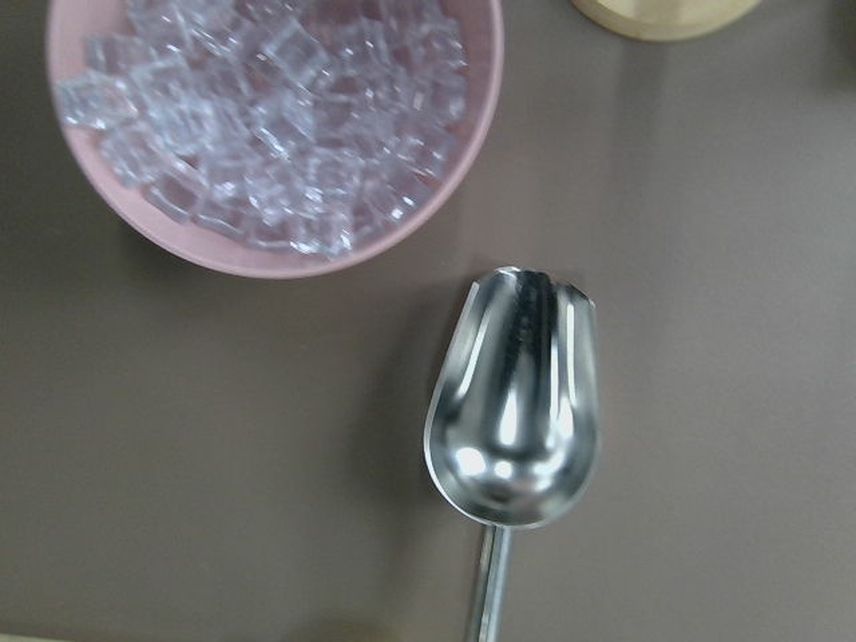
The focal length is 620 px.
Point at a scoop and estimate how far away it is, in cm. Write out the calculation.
Position in the image: (512, 413)
Edge pixels: (426, 434), (588, 480)
Span in the image = √((588 − 426)² + (480 − 434)²) = 168 px
Actual span ≈ 10.2 cm
Distance = focal length × actual span / span in the image = 620 × 10.2 / 168 = 37.6 cm
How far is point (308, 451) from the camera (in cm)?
39.7
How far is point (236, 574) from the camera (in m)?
0.41
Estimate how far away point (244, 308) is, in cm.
38.7
